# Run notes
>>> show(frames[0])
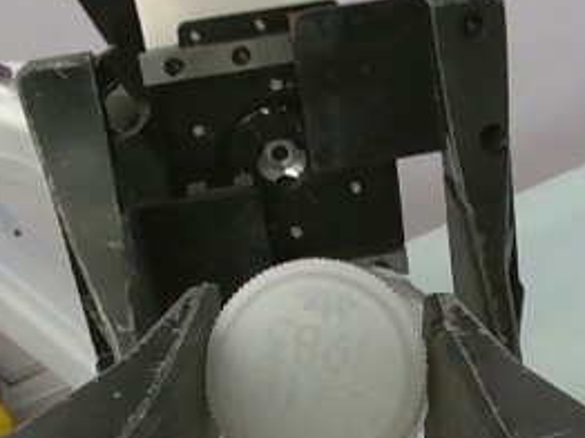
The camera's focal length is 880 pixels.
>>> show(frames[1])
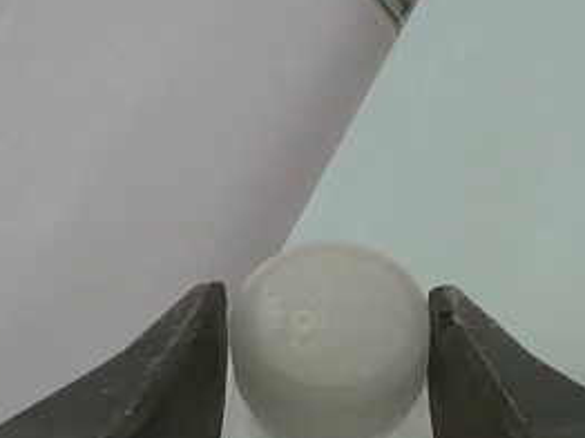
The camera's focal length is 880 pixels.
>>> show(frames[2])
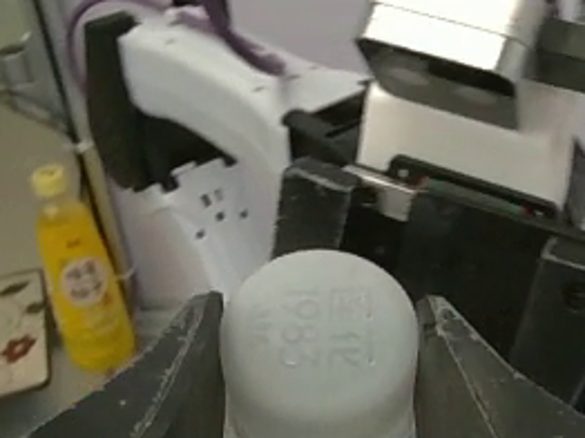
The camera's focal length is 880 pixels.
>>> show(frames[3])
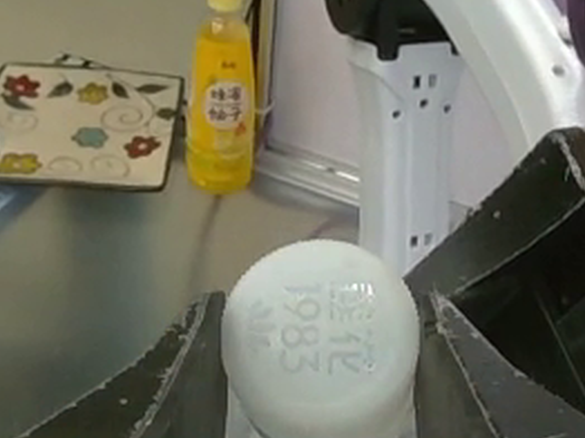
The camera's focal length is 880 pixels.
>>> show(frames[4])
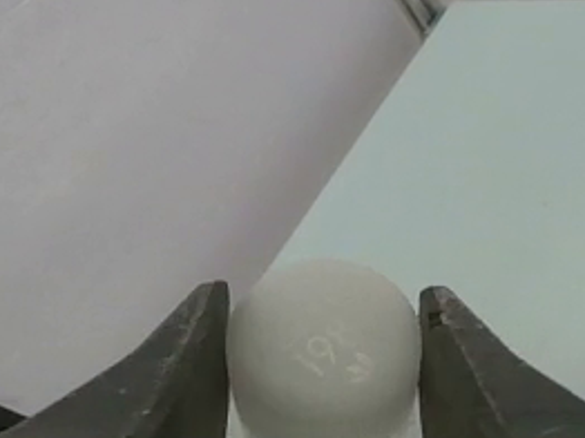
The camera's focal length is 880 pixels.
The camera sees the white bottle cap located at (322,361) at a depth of 137 millimetres.
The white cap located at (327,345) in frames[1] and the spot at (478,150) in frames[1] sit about 655 millimetres from each other.
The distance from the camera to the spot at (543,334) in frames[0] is 714 millimetres.
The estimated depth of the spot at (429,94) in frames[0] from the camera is 265 millimetres.
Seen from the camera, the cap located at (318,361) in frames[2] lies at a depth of 134 millimetres.
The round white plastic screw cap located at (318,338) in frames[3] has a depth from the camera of 136 millimetres.
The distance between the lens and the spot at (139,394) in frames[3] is 97 millimetres.
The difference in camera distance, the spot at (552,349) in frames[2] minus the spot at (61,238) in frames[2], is -591 millimetres.
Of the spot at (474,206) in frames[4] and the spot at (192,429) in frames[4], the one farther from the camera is the spot at (474,206) in frames[4].
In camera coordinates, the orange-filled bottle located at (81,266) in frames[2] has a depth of 826 millimetres.
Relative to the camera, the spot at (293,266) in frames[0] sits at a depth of 129 millimetres.
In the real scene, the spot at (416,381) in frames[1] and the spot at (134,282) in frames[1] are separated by 708 millimetres, point to point.
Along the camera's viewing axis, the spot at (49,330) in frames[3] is 757 millimetres out.
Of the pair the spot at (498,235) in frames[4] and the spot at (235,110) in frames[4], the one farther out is the spot at (235,110) in frames[4].
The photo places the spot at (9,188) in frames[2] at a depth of 953 millimetres.
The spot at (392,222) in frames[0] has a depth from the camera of 293 millimetres.
